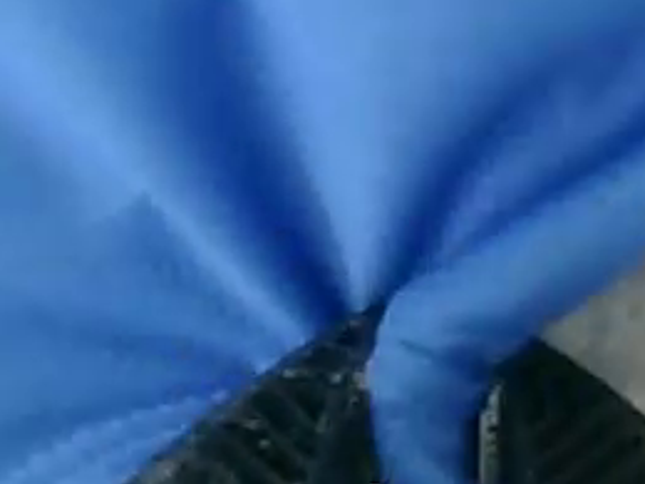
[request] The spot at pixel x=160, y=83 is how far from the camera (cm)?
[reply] 11 cm
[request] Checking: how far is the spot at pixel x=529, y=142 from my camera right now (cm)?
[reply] 10 cm
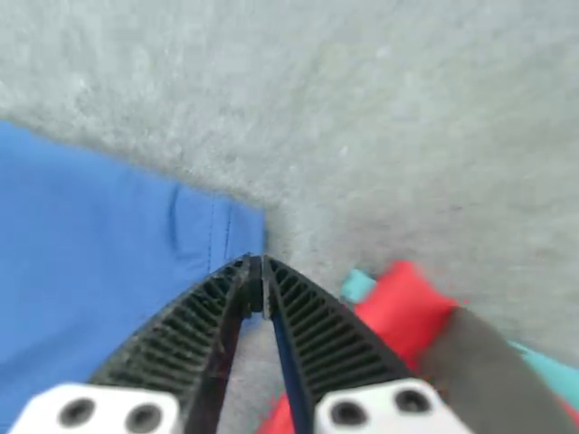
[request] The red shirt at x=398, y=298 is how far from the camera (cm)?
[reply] 18 cm
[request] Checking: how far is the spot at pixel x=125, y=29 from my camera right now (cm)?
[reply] 18 cm
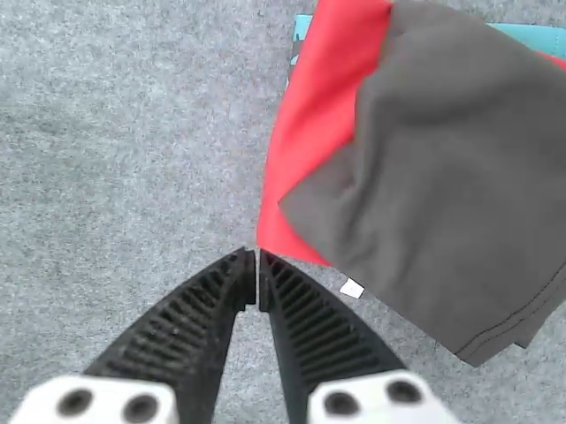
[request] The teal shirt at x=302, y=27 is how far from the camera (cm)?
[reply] 22 cm
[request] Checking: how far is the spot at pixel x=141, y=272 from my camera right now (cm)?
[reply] 26 cm
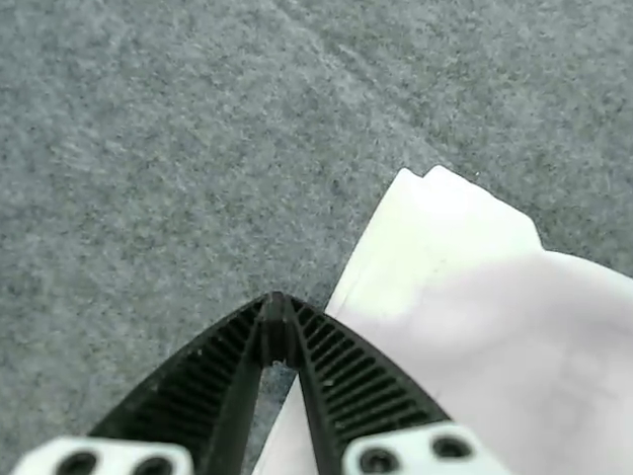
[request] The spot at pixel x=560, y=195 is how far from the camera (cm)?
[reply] 15 cm
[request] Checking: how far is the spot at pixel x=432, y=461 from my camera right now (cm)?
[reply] 7 cm
